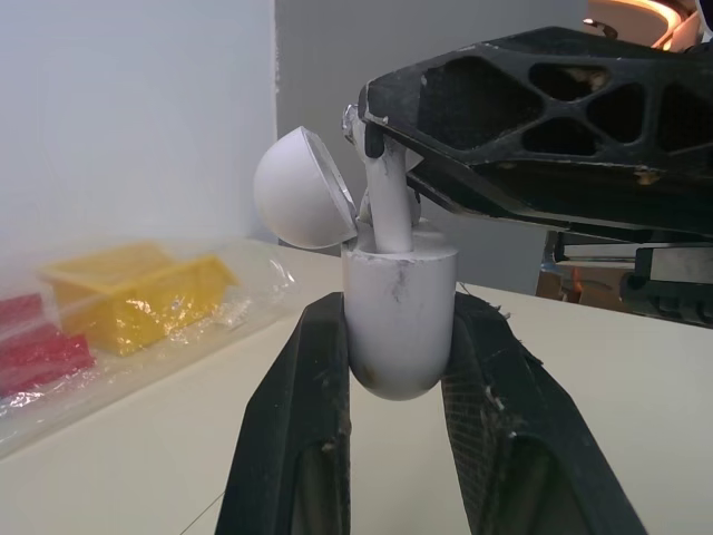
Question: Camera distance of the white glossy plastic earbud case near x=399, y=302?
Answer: Maybe 73 mm.

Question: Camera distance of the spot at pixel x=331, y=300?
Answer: Maybe 87 mm.

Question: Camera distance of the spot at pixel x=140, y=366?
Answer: Maybe 409 mm.

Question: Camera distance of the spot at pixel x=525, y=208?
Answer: Maybe 66 mm.

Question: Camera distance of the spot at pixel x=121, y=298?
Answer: Maybe 407 mm.

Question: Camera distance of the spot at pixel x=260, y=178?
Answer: Maybe 79 mm.

